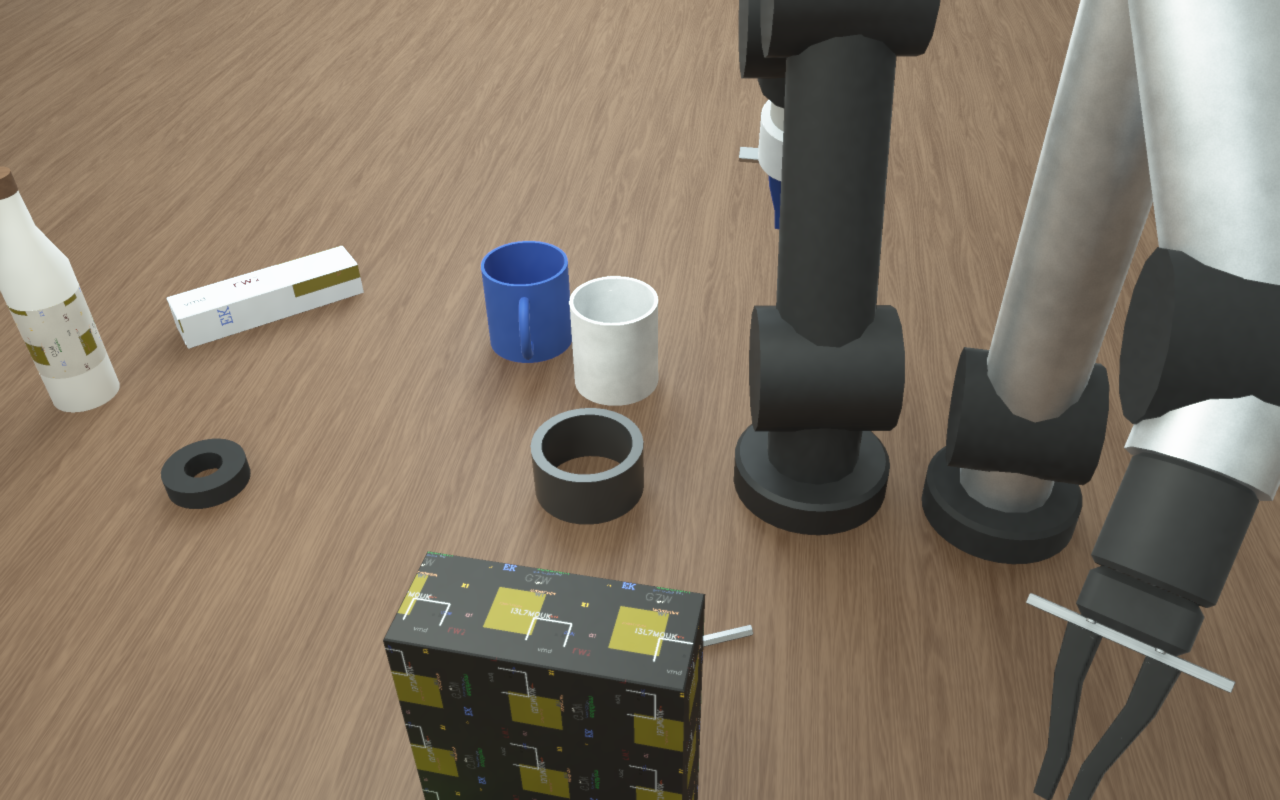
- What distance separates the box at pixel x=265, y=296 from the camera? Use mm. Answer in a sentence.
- The distance from the camera to the box at pixel x=265, y=296 is 1082mm.
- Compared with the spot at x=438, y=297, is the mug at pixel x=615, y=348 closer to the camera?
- yes
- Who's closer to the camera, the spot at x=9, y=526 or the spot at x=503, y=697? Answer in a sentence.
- In the depth comparison of the spot at x=9, y=526 and the spot at x=503, y=697, the closer one is the spot at x=503, y=697.
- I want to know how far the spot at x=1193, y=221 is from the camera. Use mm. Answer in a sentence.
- The scene depth at the spot at x=1193, y=221 is 516mm.
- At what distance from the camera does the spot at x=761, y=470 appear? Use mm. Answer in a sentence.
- The spot at x=761, y=470 is at a depth of 860mm.
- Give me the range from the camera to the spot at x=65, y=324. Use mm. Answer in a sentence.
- The z-distance from the camera to the spot at x=65, y=324 is 938mm.
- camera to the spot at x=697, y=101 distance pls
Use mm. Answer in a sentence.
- The distance from the camera to the spot at x=697, y=101 is 1537mm.
